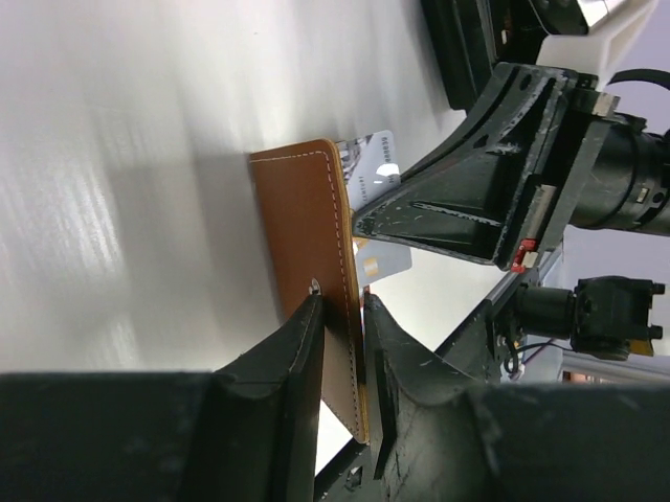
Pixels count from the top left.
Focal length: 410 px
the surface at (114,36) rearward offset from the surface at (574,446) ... 11.0 centimetres
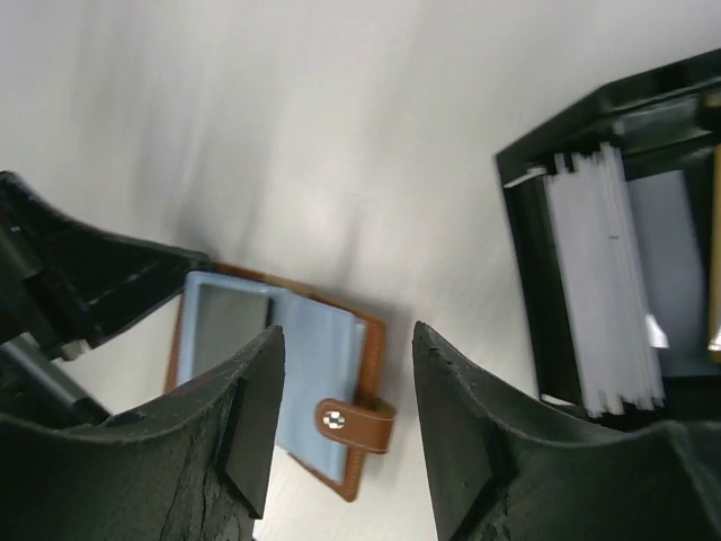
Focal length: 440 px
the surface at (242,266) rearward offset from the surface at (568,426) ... 21.9 centimetres
